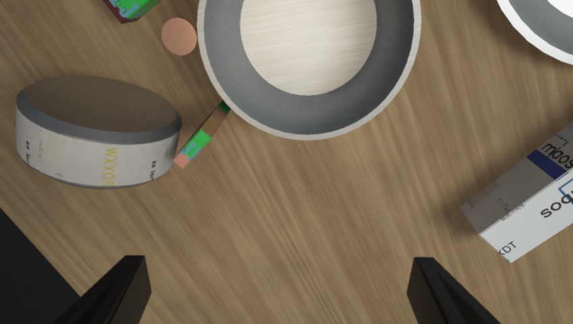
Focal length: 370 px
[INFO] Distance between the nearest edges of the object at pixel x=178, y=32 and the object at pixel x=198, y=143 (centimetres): 3.6 centimeters
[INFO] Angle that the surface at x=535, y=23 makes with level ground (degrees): 33 deg
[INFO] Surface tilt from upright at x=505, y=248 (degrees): 90 deg
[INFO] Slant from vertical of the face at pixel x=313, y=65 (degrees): 90 deg
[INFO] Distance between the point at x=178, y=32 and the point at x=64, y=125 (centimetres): 9.3 centimeters
